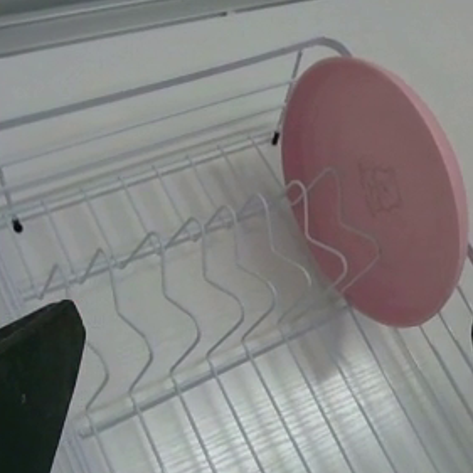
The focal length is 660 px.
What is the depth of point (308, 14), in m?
0.688
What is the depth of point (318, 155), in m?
0.497
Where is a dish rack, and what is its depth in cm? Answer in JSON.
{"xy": [281, 460], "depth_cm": 48.9}
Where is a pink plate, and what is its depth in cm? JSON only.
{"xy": [367, 147], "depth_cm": 44.5}
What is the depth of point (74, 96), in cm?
56.9
